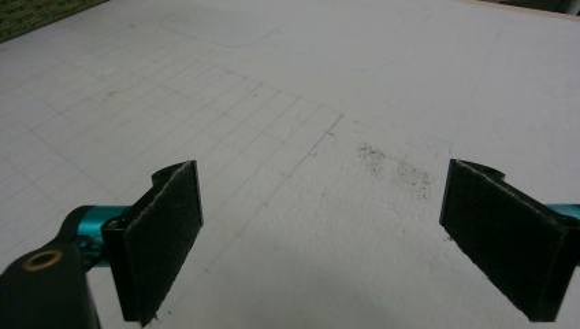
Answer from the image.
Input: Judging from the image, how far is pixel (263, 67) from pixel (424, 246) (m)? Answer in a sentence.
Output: The Euclidean distance from pixel (263, 67) to pixel (424, 246) measures 0.201m.
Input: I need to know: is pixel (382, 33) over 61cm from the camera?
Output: No
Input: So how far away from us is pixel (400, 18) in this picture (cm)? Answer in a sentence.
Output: The camera sees pixel (400, 18) at a depth of 32.7cm.
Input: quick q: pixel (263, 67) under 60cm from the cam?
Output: Yes
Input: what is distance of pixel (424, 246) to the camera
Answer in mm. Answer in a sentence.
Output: The camera sees pixel (424, 246) at a depth of 150mm.
